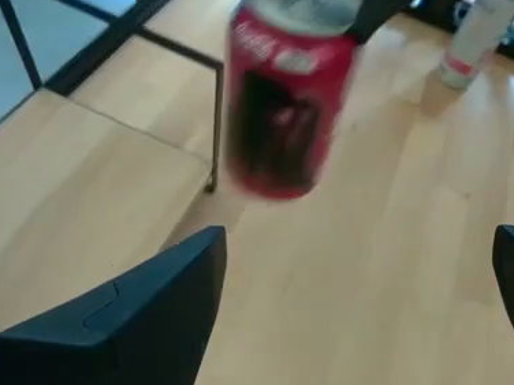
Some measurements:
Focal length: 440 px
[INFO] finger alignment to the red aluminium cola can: left 0.02 m and up 0.03 m
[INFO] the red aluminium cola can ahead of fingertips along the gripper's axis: 0.10 m
